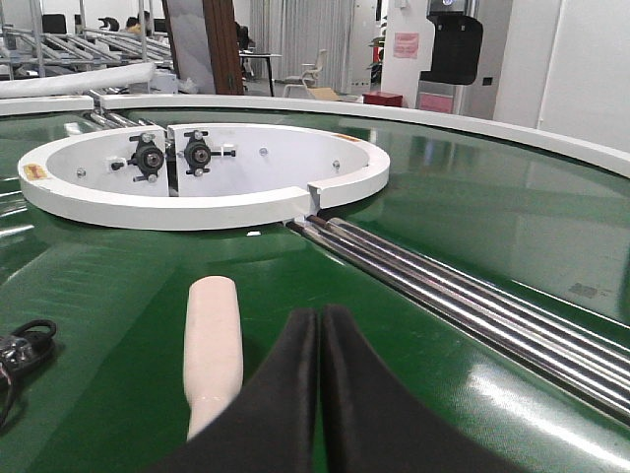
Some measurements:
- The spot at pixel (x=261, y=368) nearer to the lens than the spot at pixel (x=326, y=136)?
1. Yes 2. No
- 1. Yes
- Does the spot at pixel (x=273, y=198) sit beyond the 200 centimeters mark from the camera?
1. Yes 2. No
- 2. No
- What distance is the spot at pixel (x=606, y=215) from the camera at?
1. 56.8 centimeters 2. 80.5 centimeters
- 2. 80.5 centimeters
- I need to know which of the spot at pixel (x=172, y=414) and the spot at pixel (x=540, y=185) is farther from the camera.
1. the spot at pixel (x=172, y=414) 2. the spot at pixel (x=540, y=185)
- 2. the spot at pixel (x=540, y=185)
